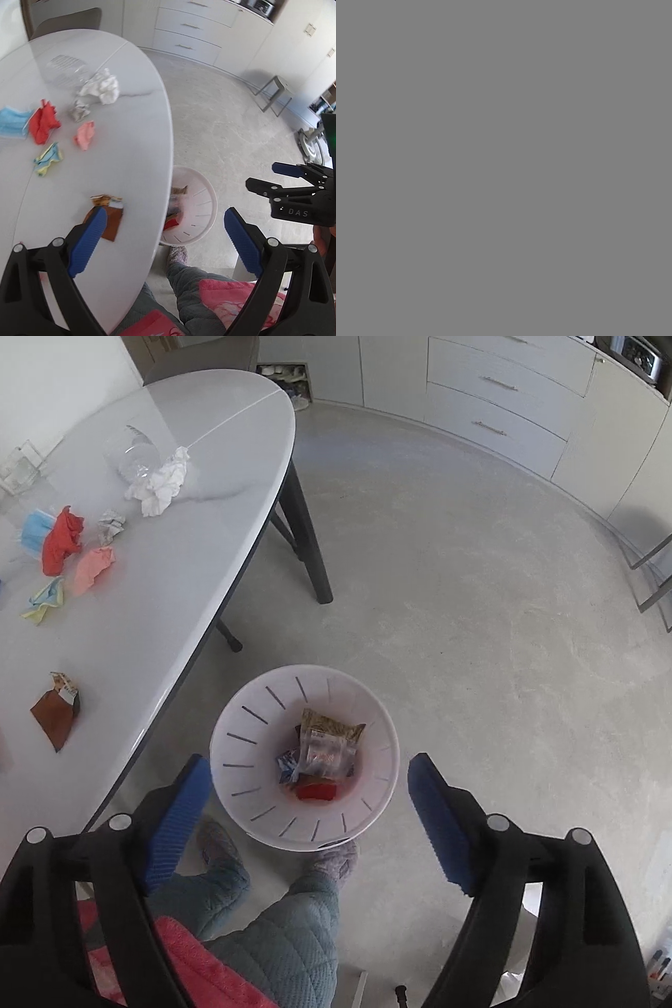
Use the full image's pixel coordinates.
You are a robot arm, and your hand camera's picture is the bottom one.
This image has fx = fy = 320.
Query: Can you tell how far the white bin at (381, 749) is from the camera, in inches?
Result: 17.7 in
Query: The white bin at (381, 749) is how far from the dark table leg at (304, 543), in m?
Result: 0.560 m
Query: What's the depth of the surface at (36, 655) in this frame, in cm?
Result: 21.9 cm
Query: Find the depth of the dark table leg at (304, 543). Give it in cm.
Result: 76.5 cm
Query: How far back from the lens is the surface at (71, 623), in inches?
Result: 8.9 in
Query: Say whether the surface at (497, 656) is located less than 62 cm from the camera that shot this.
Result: nope
